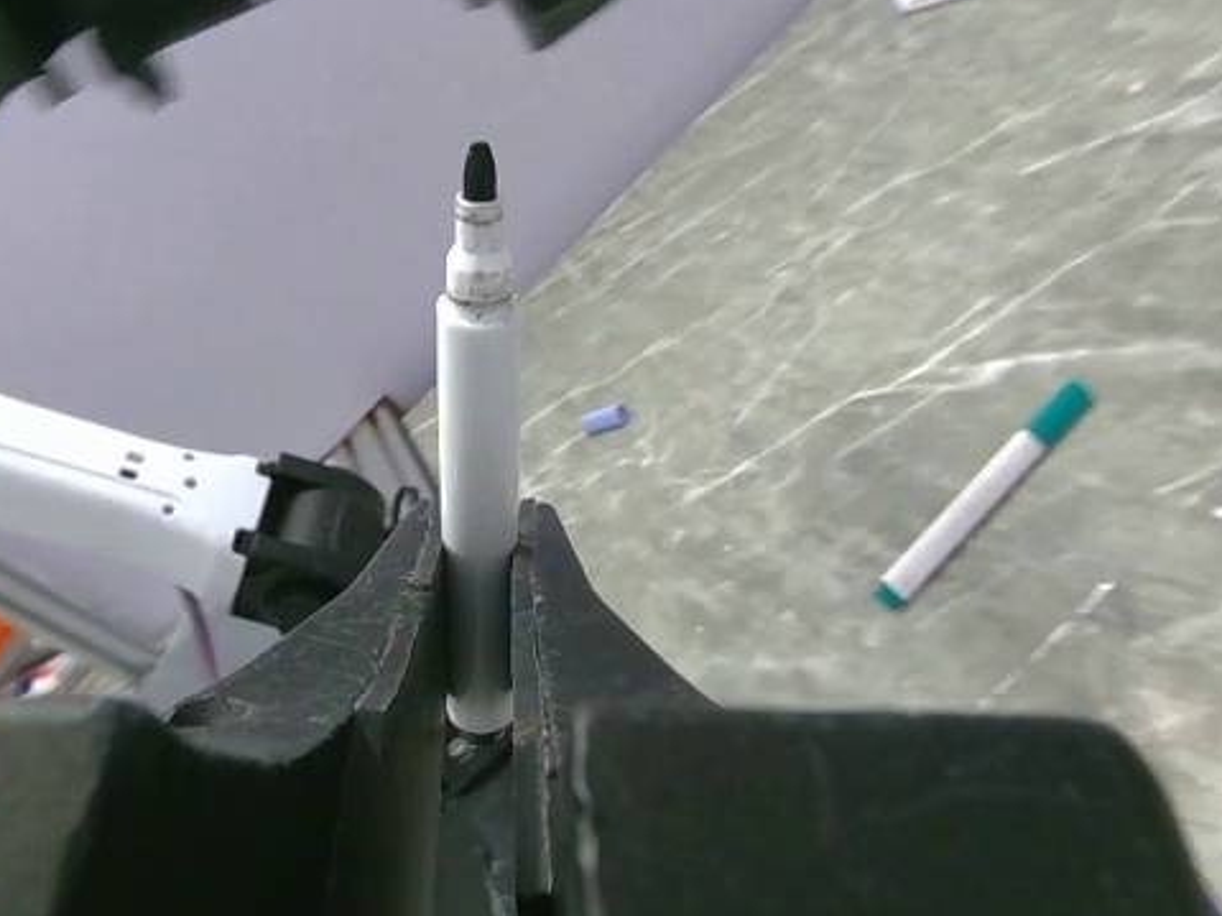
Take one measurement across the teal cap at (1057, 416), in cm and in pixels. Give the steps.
Physical size ≈ 2.9 cm
Edge pixels: (1037, 437), (1086, 388)
Size in the image = √((1086 − 1037)² + (437 − 388)²) = 69 px
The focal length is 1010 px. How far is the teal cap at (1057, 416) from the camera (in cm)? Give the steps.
Depth = focal length × physical size ÷ size in the image = 1010 × 2.9 ÷ 69 = 42.4 cm
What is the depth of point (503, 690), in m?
0.079
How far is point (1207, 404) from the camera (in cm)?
38.2
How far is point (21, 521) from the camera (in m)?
0.481
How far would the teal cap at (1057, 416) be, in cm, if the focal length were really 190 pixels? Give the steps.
Depth = focal length × physical size ÷ size in the image = 190 × 2.9 ÷ 69 = 8.0 cm
